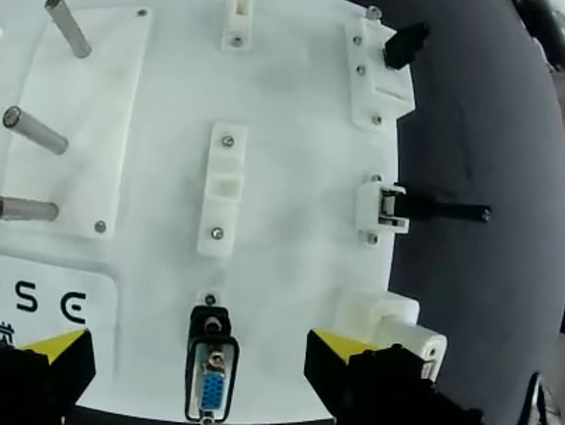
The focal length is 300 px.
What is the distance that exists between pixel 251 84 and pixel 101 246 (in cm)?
10.3

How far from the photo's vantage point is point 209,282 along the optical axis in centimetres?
12.6

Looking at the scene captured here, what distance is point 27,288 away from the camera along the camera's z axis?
96 millimetres

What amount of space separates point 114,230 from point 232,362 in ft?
0.242

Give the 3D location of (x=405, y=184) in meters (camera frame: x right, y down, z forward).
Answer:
(0.076, -0.018, 0.170)

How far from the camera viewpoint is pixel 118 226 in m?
0.114

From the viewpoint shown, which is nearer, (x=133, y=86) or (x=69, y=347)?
(x=69, y=347)

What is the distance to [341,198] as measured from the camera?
146 millimetres

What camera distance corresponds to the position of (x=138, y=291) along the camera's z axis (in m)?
0.116

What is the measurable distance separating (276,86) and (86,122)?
92mm

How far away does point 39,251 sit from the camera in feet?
0.331

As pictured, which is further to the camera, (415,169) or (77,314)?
(415,169)

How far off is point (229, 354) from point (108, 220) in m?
0.073

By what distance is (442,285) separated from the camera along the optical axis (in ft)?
0.590

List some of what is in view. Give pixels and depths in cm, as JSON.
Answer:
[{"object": "multi-pin plug", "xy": [210, 385], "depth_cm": 7.9}]

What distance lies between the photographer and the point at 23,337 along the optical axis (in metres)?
0.093

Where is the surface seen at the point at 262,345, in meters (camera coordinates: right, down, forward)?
(-0.007, 0.064, 0.133)
